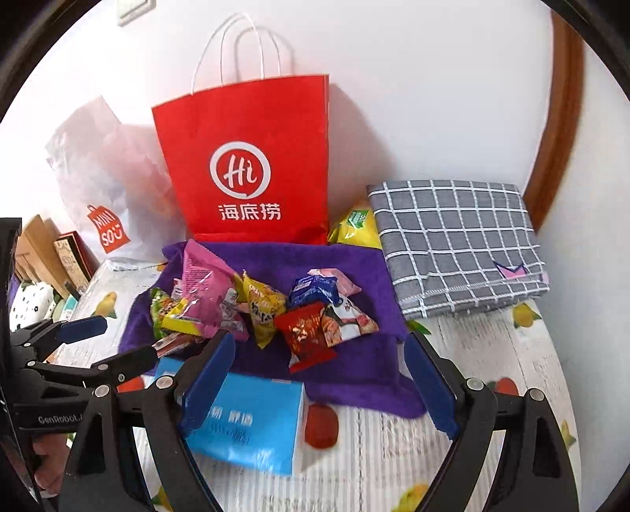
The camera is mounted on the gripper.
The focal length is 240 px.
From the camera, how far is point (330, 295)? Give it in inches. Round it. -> Estimated at 10 in.
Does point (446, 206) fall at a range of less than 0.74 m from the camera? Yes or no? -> Yes
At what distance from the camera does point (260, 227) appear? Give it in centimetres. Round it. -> Its depth is about 35 cm.
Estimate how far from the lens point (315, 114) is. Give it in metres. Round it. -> Looks like 0.24 m.
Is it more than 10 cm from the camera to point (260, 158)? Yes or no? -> Yes
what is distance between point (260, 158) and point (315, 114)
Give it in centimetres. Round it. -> Roughly 9 cm.
